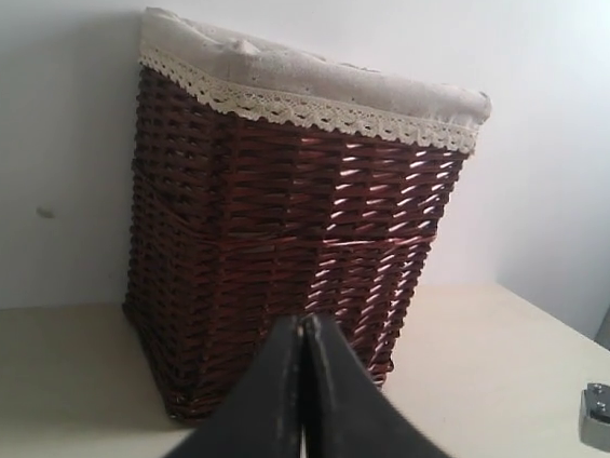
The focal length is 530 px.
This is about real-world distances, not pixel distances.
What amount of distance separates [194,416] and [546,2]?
2.551 feet

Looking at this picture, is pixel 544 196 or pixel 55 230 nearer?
pixel 55 230

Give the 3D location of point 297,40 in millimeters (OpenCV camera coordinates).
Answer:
(-9, -232, 649)

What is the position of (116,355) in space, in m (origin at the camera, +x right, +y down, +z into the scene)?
(-0.208, 0.140, 0.593)

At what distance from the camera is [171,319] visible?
0.50 m

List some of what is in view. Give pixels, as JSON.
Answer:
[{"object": "lace-trimmed liner", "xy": [303, 91]}]

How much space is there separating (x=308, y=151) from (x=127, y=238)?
32.5 centimetres

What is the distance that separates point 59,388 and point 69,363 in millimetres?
40

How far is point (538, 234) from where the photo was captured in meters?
1.09

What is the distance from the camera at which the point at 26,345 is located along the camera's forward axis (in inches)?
22.63

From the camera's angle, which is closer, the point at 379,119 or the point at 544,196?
the point at 379,119

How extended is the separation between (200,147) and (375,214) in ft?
0.60

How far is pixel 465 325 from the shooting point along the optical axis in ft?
2.86

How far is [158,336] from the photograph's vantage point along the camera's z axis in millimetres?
542

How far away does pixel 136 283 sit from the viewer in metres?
0.62

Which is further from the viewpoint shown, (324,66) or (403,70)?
(403,70)

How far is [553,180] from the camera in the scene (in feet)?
3.39

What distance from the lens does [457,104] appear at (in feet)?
1.62
